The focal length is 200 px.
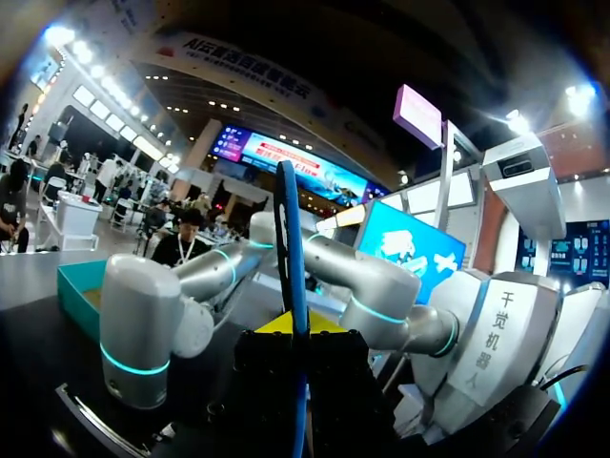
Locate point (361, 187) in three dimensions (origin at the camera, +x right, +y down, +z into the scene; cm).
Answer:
(196.3, -156.1, 651.0)

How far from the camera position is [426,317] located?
35.6cm

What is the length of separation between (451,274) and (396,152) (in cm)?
472.9

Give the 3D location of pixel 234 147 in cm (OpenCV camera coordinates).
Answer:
(-234.2, -294.1, 616.5)

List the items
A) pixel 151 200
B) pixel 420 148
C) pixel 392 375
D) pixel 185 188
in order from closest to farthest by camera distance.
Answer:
1. pixel 392 375
2. pixel 420 148
3. pixel 151 200
4. pixel 185 188

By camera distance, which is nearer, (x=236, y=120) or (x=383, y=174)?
(x=383, y=174)

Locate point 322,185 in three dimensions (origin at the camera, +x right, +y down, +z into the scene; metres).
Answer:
(0.625, -1.582, 6.498)

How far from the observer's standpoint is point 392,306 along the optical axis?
0.316m

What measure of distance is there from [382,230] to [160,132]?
7824 millimetres

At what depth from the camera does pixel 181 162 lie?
19.724ft

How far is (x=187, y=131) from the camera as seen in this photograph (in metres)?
5.997

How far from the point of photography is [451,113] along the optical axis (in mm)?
2401

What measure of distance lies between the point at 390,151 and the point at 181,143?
719.3cm

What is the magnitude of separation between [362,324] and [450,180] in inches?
88.15

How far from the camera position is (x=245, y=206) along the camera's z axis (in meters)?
6.515

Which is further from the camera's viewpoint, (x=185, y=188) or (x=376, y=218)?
(x=185, y=188)

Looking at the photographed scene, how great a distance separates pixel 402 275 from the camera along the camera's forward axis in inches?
12.96

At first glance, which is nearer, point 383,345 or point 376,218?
point 383,345

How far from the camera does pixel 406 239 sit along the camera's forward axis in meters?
1.496

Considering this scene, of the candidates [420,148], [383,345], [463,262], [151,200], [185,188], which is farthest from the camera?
[185,188]

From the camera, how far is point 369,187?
6.477m

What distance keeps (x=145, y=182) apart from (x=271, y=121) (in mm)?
4352

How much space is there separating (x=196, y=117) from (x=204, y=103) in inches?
36.43
